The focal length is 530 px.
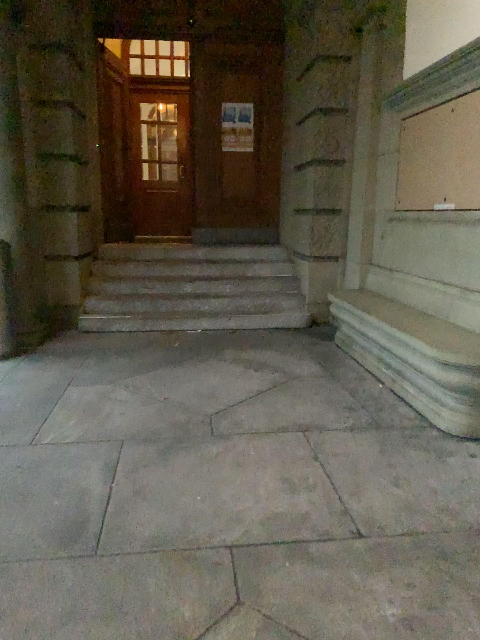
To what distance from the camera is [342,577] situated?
5.86 ft

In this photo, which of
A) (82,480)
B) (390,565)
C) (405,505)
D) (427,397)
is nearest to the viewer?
(390,565)

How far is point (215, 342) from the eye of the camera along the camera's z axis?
194 inches

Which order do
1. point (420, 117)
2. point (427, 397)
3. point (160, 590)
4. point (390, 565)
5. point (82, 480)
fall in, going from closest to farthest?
point (160, 590)
point (390, 565)
point (82, 480)
point (427, 397)
point (420, 117)

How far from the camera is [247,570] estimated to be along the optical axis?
182 cm

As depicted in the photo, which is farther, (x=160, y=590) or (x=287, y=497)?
(x=287, y=497)

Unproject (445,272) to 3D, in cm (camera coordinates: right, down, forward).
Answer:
(144, -28, 369)

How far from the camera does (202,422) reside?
10.2ft

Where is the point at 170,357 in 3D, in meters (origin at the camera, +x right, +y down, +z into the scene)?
(-0.58, 0.37, 4.45)

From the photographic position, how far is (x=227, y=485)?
238 centimetres

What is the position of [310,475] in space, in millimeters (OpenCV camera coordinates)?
(333, 760, 2482)

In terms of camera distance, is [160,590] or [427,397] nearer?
[160,590]

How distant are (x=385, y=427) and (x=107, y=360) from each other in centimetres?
235

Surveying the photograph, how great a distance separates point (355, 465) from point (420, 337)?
3.18 ft

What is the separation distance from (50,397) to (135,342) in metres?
1.45

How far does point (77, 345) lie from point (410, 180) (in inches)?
127

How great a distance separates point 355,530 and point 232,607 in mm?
621

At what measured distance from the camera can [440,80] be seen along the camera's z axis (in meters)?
3.77

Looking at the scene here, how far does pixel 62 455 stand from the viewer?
2.68 metres

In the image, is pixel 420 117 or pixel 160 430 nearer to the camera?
pixel 160 430

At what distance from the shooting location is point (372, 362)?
4145 millimetres

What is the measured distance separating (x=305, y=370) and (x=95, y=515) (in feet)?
7.52

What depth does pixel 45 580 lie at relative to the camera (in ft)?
5.81
